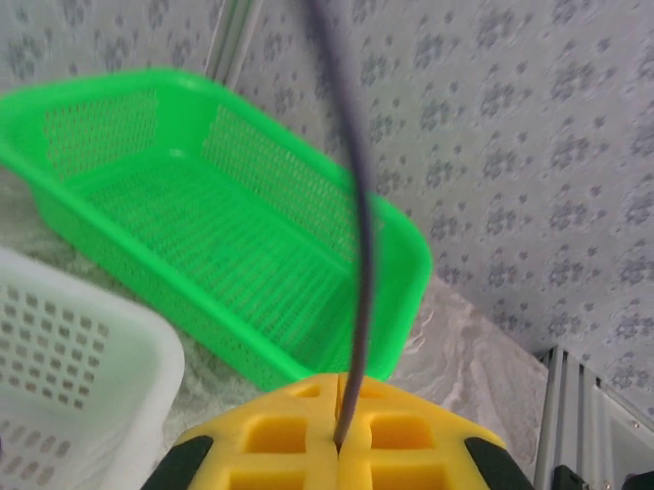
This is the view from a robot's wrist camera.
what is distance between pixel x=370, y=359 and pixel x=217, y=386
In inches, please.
5.2 in.
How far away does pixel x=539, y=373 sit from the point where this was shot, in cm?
54.6 cm.
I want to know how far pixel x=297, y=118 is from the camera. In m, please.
0.694 m.
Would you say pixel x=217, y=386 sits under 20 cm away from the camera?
No.
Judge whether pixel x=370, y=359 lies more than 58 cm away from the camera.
No.
